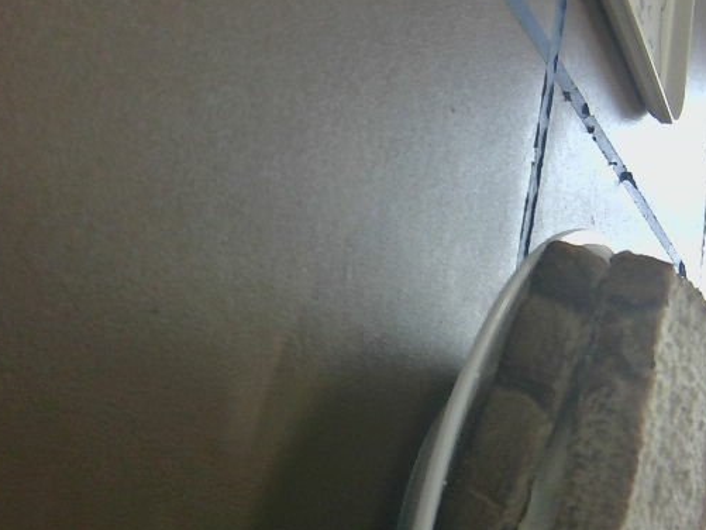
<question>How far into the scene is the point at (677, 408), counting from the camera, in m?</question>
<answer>about 0.176 metres</answer>
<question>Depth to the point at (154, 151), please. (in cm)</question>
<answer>about 11.5 centimetres</answer>
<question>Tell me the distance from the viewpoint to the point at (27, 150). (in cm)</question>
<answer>about 9.7 centimetres</answer>
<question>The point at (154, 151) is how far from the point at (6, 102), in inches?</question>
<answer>about 1.0 inches</answer>
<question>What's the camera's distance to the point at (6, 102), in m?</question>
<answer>about 0.095 metres</answer>
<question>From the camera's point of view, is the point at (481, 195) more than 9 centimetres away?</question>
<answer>yes</answer>
